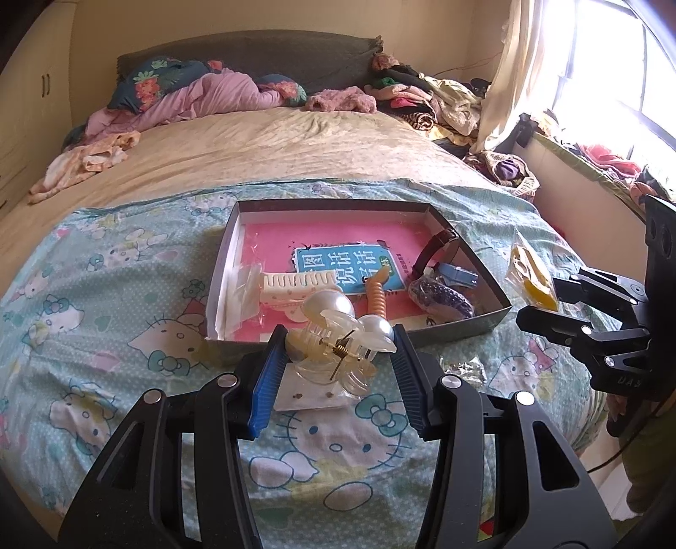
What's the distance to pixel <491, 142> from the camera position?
approx. 141.6 cm

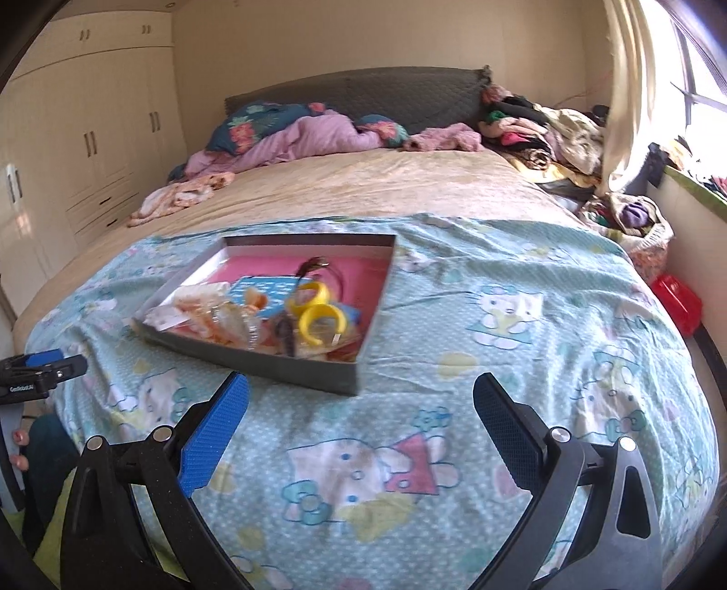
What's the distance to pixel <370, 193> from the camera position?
approx. 69.0 cm

